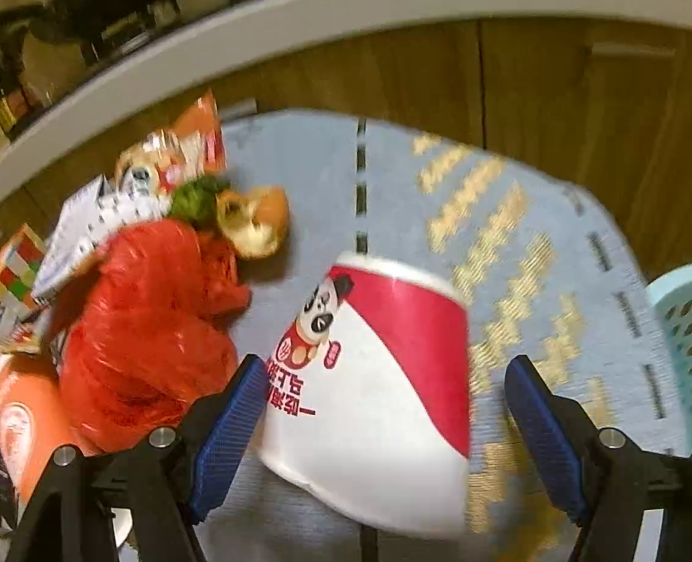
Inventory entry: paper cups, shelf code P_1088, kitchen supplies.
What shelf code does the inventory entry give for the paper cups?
The shelf code given is P_1088.
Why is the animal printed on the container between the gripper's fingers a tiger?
It isn't a tiger; the printed animal is a cartoon panda.
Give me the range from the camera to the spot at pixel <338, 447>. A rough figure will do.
10 centimeters.
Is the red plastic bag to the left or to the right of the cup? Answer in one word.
Left
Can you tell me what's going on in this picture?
A gripper with blue-padded fingers is reaching around a tipped or upside-down paper cup on a grey-blue patterned cloth, with a red plastic bag and colourful packets to the left.
